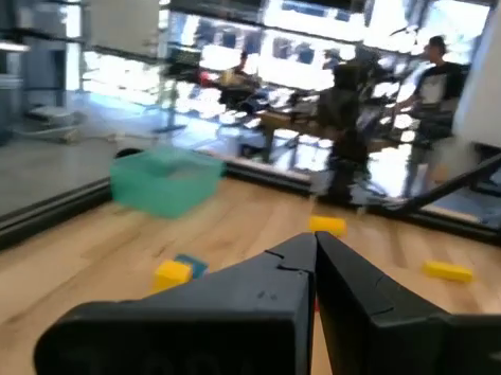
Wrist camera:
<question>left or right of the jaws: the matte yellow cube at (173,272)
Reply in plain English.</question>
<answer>For the matte yellow cube at (173,272), it's left.</answer>
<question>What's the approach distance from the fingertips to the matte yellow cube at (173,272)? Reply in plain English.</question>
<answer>Around 8.4 inches to go.</answer>
